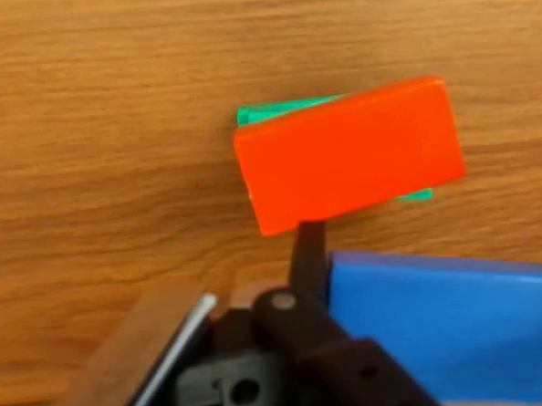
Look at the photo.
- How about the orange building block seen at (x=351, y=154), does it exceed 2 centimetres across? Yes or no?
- yes
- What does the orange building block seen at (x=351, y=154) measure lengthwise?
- That's around 6.0 centimetres.
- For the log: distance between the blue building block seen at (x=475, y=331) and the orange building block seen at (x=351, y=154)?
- Estimated: 6.3 centimetres.
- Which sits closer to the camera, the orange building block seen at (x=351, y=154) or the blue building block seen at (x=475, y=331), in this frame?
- It's the blue building block.
